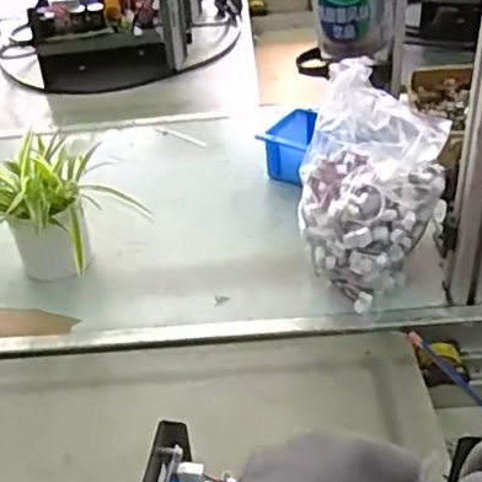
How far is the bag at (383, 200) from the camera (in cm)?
77.6
